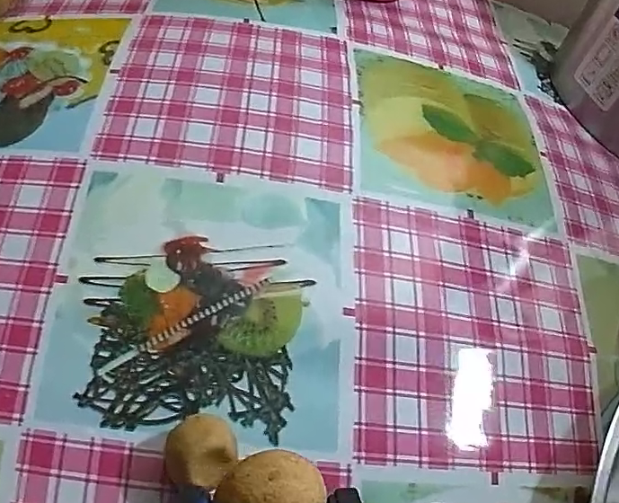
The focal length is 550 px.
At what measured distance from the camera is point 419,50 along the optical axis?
0.338 meters

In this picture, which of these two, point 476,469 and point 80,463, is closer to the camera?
point 80,463

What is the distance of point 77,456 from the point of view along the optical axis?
0.562 feet

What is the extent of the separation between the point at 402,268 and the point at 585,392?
106 mm

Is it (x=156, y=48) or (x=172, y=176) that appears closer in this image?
(x=172, y=176)

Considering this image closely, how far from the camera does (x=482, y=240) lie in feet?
0.867

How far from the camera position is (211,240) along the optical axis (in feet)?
0.755

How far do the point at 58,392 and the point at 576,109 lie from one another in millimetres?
358

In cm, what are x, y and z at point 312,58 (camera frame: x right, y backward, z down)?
(0.3, -30.5, -11.2)

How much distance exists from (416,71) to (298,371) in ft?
0.682

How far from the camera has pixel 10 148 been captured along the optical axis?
23.3 cm

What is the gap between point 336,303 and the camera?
226 millimetres

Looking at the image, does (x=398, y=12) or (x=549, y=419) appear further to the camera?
(x=398, y=12)

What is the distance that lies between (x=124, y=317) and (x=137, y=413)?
0.039 metres

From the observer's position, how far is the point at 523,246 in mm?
269

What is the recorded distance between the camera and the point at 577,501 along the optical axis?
20.2 cm

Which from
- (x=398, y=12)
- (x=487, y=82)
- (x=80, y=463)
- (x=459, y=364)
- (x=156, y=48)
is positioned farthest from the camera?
(x=398, y=12)

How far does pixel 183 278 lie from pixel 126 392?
0.052 metres

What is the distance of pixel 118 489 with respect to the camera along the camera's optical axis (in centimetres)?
16.8

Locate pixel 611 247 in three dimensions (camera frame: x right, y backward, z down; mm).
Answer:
(174, -286, -9)

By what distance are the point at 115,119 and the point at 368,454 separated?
192mm

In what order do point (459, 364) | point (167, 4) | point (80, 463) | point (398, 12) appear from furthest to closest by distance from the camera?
point (398, 12) > point (167, 4) > point (459, 364) > point (80, 463)

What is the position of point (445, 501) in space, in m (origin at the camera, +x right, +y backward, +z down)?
(0.054, -0.191, 0.093)
